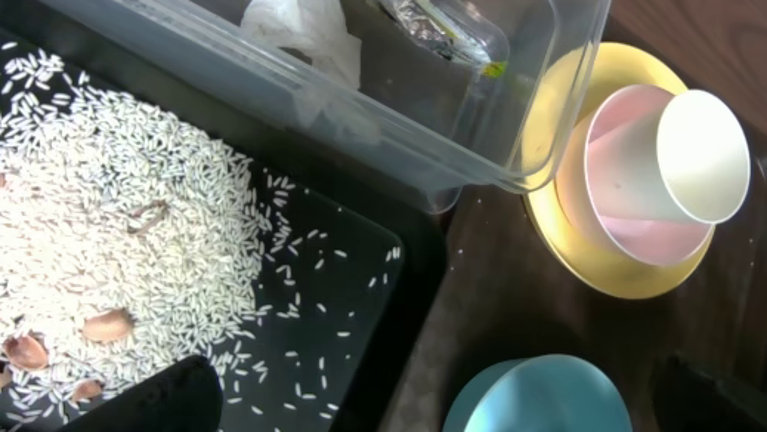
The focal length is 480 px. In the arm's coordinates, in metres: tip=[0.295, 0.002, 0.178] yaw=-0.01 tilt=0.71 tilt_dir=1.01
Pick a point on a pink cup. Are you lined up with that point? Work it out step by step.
Pink cup: at (659, 243)
Where the gripper would land if lowered vertically: (290, 311)
Offset right in the picture ≈ 0.223 m
Offset up in the picture ≈ 0.042 m
Picture right, in the arm's axes = (cos(yaw), sin(yaw)) = (cos(-0.01), sin(-0.01)) = (1.000, -0.010)
Picture up, in the arm's axes = (-sin(yaw), cos(yaw)) = (0.010, 1.000)
Move = offset right × picture right + offset up × picture up = 0.223 × (1.000, -0.010) + 0.042 × (0.010, 1.000) = (0.223, 0.040) m
New position = tip + move = (0.295, 0.002) + (0.223, 0.040) = (0.518, 0.042) m
Length of the move = √(0.223² + 0.040²) = 0.227 m
Lined up (within 0.02 m)? 0.227 ≥ 0.02, so no
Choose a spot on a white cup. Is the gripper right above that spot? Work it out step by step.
White cup: at (673, 159)
Where the gripper would land if lowered vertically: (290, 311)
Offset right in the picture ≈ 0.196 m
Offset up in the picture ≈ 0.088 m
Picture right, in the arm's axes = (cos(yaw), sin(yaw)) = (cos(-0.01), sin(-0.01)) = (1.000, -0.010)
Picture up, in the arm's axes = (-sin(yaw), cos(yaw)) = (0.010, 1.000)
Move = offset right × picture right + offset up × picture up = 0.196 × (1.000, -0.010) + 0.088 × (0.010, 1.000) = (0.197, 0.086) m
New position = tip + move = (0.295, 0.002) + (0.197, 0.086) = (0.492, 0.088) m
Length of the move = √(0.197² + 0.086²) = 0.215 m
Lined up (within 0.02 m)? 0.215 ≥ 0.02, so no
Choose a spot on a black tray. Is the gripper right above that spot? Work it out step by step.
Black tray: at (371, 224)
Where the gripper would land if lowered vertically: (290, 311)
Offset right in the picture ≈ 0.044 m
Offset up in the picture ≈ 0.049 m
Picture right, in the arm's axes = (cos(yaw), sin(yaw)) = (cos(-0.01), sin(-0.01)) = (1.000, -0.010)
Picture up, in the arm's axes = (-sin(yaw), cos(yaw)) = (0.010, 1.000)
Move = offset right × picture right + offset up × picture up = 0.044 × (1.000, -0.010) + 0.049 × (0.010, 1.000) = (0.044, 0.049) m
New position = tip + move = (0.295, 0.002) + (0.044, 0.049) = (0.339, 0.051) m
Length of the move = √(0.044² + 0.049²) = 0.066 m
Lined up (within 0.02 m)? 0.066 ≥ 0.02, so no
